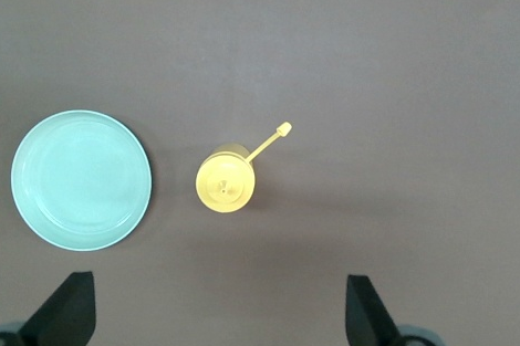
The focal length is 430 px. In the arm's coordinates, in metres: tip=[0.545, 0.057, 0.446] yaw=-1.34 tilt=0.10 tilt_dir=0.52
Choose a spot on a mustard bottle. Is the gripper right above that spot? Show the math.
Mustard bottle: pixel (225, 180)
Spot straight below the gripper: (248, 182)
Offset right in the image ~ -0.024 m
Offset up in the image ~ 0.004 m
Image right, in the arm's axes = (cos(yaw), sin(yaw)) = (cos(-1.34), sin(-1.34)) = (0.229, -0.973)
Image up, in the arm's axes = (-sin(yaw), cos(yaw)) = (0.973, 0.229)
Move = offset right * image right + offset up * image up = -0.024 * (0.229, -0.973) + 0.004 * (0.973, 0.229) = (-0.002, 0.024) m
New position = tip + move = (0.545, 0.057) + (-0.002, 0.024) = (0.543, 0.081) m
Distance to move = sqrt((-0.002)**2 + 0.024**2) = 0.024 m
Lined up (within 0.02 m)? 0.024 >= 0.02, so no
